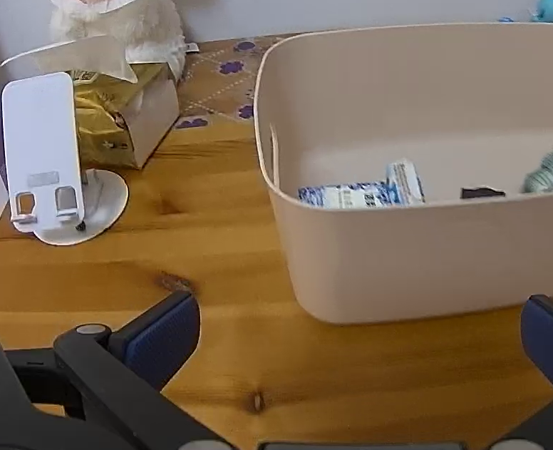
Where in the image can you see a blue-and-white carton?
(361, 192)

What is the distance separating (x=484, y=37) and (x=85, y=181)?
369 mm

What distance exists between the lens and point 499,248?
0.271 m

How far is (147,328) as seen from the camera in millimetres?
124

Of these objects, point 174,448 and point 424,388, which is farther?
point 424,388

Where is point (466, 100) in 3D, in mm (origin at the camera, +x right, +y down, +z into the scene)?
(162, -106, 429)

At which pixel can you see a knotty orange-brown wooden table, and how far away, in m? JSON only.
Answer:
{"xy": [233, 369], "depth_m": 0.332}

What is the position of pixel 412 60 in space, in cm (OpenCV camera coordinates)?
(10.8, -13.2, 40.5)

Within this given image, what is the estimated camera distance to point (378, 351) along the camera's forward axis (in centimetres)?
32.8

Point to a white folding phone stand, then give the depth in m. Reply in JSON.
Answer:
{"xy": [51, 162], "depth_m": 0.388}

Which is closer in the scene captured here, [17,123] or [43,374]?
[43,374]

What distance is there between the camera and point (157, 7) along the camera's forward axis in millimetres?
533

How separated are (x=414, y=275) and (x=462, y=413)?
90 millimetres

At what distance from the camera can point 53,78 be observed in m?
0.380

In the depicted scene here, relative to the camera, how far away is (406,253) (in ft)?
0.896

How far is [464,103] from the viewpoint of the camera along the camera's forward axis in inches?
16.95

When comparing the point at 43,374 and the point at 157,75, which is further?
the point at 157,75

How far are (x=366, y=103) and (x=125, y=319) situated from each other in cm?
25.7

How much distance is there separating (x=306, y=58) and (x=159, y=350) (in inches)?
12.61

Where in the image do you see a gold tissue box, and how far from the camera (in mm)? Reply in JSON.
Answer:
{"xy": [126, 120], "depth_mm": 456}

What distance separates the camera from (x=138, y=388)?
83 millimetres
